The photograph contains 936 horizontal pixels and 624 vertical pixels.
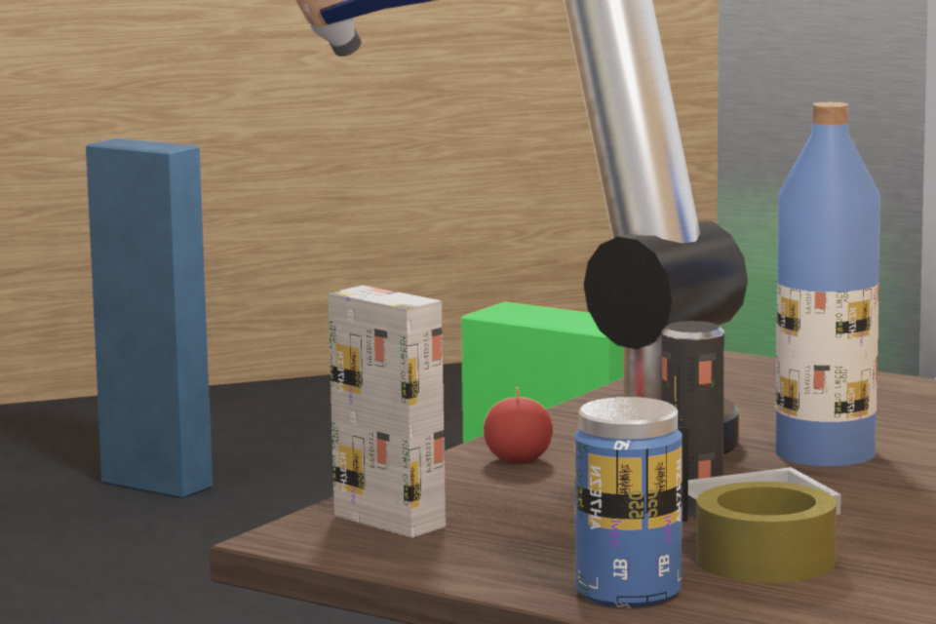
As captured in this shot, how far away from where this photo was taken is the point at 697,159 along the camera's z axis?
5.951 m

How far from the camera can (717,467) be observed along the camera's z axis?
218.0cm

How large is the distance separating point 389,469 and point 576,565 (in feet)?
0.723

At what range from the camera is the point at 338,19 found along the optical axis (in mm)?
2497

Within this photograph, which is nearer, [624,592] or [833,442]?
[624,592]

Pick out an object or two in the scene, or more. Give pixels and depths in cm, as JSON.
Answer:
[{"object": "jar", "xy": [628, 502], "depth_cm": 185.3}]

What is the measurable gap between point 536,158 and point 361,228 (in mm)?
438

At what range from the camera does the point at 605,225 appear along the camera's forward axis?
5.914 meters

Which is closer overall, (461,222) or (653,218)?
(653,218)

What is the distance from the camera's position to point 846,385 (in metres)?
2.219

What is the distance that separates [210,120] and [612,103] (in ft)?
11.210

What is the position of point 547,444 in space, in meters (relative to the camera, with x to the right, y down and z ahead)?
(0.070, 0.116, 2.246)

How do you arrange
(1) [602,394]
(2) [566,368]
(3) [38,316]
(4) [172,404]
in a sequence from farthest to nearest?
1. (3) [38,316]
2. (4) [172,404]
3. (2) [566,368]
4. (1) [602,394]

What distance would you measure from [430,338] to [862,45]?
263.8 cm

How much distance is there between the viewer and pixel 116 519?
185.83 inches

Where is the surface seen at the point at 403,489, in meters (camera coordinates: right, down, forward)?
(-0.052, 0.142, 2.045)

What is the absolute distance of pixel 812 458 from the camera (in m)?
2.235

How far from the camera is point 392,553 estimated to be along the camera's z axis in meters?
2.012
